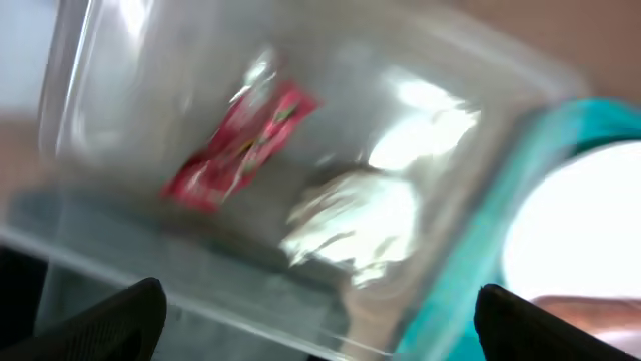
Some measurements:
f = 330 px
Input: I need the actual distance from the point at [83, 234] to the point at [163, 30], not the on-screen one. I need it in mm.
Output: 185
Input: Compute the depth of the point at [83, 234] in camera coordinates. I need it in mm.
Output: 280
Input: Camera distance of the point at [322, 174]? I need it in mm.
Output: 261
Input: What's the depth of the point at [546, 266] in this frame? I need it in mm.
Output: 270
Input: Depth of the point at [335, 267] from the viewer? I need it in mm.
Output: 277
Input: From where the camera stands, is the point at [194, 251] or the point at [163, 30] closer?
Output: point at [163, 30]
